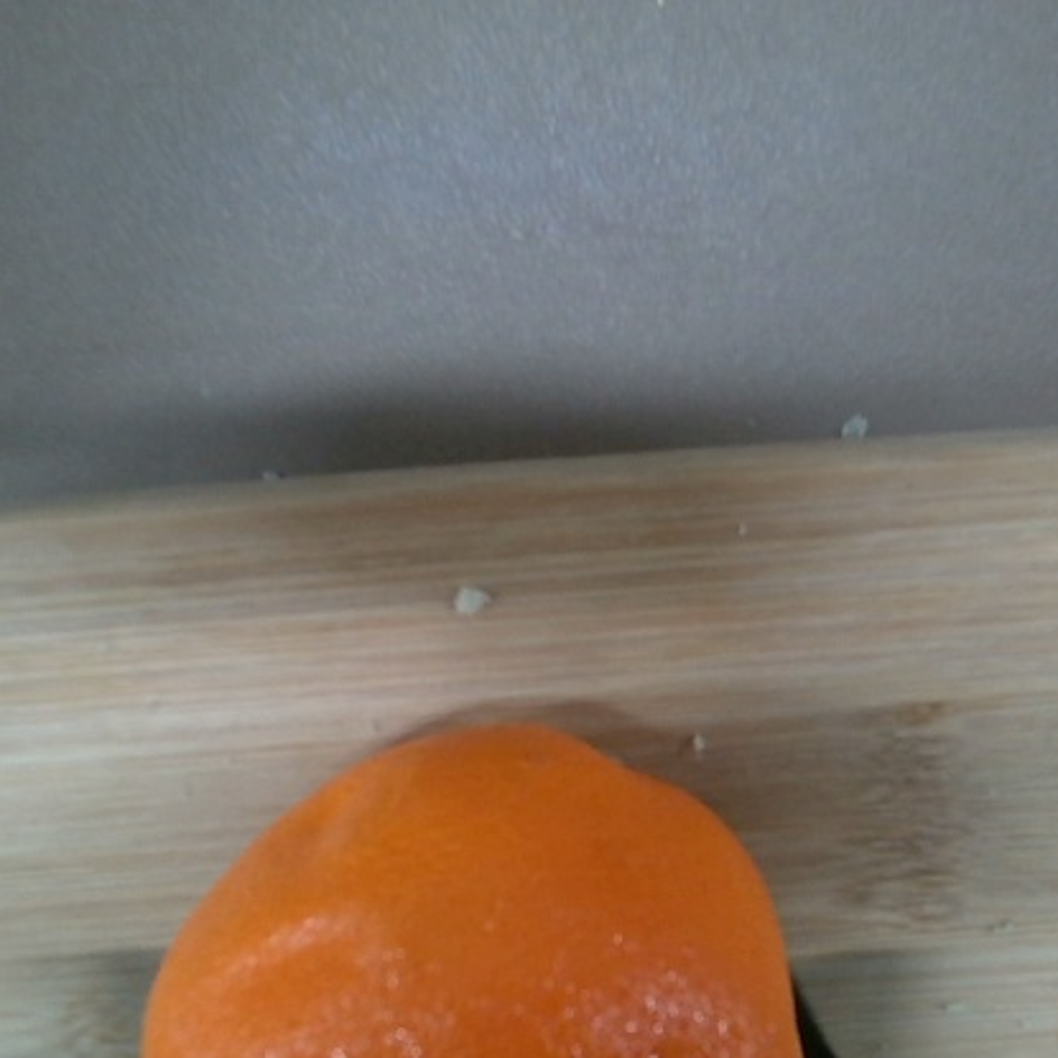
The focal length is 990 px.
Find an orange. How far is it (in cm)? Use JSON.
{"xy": [483, 987], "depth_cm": 9.5}
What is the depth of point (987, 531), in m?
0.131
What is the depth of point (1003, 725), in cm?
13.8
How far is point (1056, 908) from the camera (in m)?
0.147
